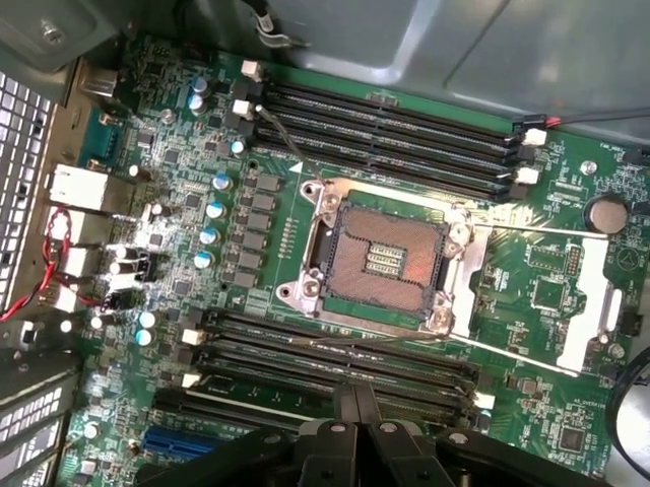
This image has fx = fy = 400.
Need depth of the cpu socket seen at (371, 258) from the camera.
Maybe 21.3 cm.
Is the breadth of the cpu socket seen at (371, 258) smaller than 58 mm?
no
